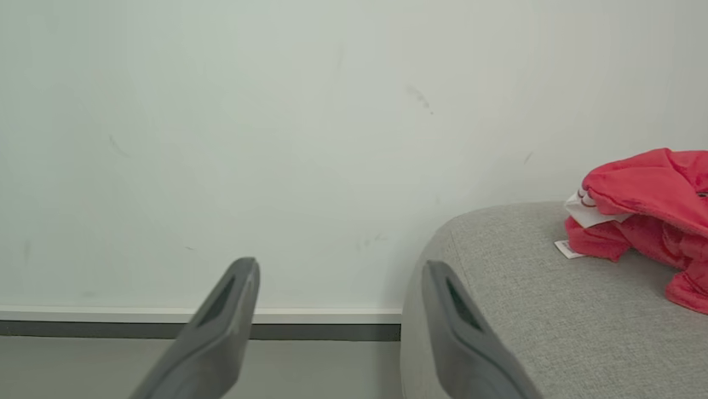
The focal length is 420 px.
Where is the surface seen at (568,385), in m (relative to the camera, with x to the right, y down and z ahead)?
(0.137, 0.118, 0.254)

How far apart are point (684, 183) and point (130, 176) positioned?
659 mm

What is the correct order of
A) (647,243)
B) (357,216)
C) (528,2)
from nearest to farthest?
(647,243)
(528,2)
(357,216)

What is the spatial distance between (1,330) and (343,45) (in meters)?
0.82

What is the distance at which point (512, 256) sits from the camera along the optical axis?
1.265ft

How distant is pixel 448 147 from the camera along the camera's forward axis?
600 mm

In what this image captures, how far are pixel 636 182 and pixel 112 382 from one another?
2.560 ft

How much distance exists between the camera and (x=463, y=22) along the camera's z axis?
1.757 feet

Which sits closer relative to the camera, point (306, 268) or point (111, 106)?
point (111, 106)

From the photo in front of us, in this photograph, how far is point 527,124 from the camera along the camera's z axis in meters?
0.58

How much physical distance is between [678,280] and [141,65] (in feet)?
2.04

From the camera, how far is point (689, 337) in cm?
26.4

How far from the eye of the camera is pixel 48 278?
69.9 cm

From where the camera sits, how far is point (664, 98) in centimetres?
56.6

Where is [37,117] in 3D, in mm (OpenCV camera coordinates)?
(-449, -117, 586)

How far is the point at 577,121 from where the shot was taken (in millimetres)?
583

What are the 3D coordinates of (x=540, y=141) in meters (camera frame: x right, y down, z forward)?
(0.259, -0.079, 0.596)

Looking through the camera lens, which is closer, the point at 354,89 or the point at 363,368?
the point at 354,89

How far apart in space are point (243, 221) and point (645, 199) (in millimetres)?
523

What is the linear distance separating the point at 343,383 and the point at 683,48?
0.67m

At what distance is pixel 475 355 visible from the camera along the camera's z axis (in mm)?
77

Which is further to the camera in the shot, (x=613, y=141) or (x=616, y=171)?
(x=613, y=141)

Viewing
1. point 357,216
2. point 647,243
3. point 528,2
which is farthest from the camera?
point 357,216
